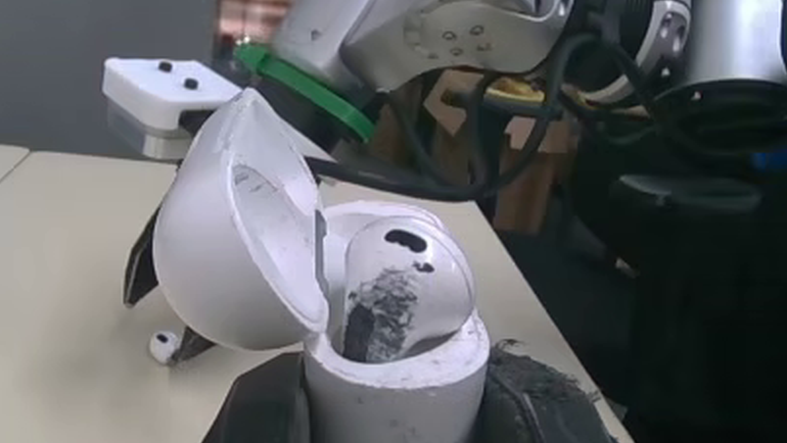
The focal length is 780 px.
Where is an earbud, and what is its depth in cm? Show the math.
Pixel: (408, 271)
Edges: (347, 290), (472, 290)
Size in the image = 472 - 347 = 125 px
Actual size ~ 1.4 cm
Depth = focal length * actual size / size in the image = 780 * 1.4 / 125 = 8.7 cm
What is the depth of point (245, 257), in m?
0.086
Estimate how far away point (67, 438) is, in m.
0.303
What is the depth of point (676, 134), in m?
0.360
